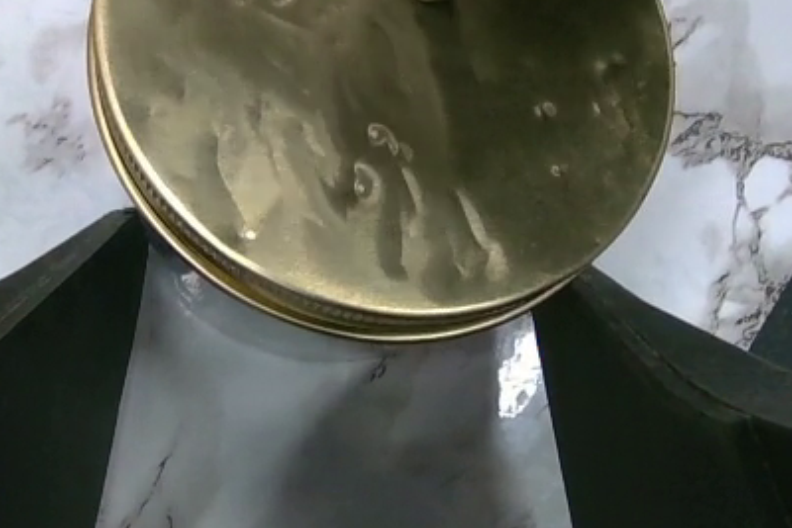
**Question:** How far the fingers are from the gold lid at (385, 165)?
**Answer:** about 0.051 m

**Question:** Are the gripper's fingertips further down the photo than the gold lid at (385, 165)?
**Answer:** yes

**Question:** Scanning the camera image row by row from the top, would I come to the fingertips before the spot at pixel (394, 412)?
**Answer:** yes

